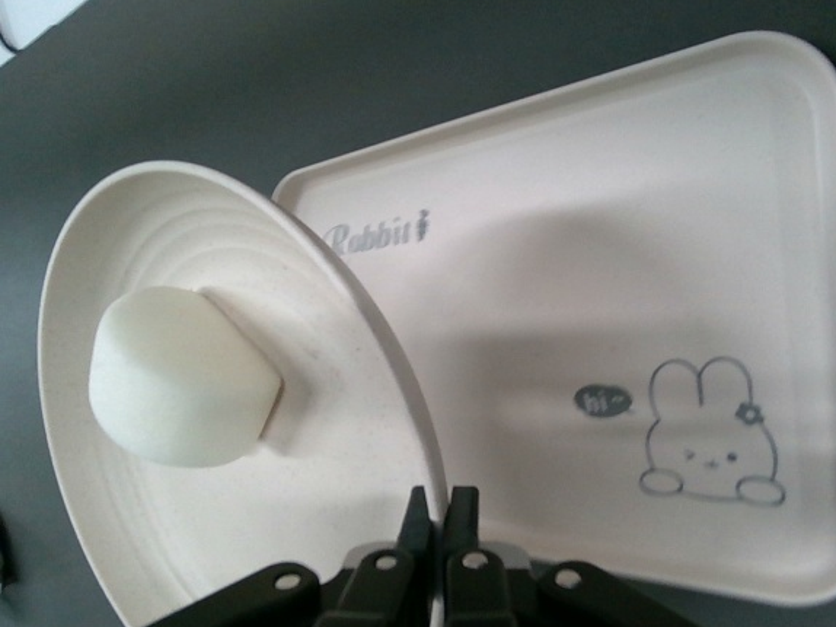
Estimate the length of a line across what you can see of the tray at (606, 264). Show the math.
Physical size ≈ 22.7 cm
Edge pixels: (543, 93), (694, 587)
Size in the image = √((694 − 543)² + (587 − 93)²) = 517 px
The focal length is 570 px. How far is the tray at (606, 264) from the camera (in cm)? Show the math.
Depth = focal length × physical size ÷ size in the image = 570 × 22.7 ÷ 517 = 25.0 cm
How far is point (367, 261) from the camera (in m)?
0.321
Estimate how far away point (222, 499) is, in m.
0.205
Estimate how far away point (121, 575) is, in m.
0.216
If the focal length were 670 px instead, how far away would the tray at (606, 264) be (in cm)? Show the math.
Depth = focal length × physical size ÷ size in the image = 670 × 22.7 ÷ 517 = 29.4 cm
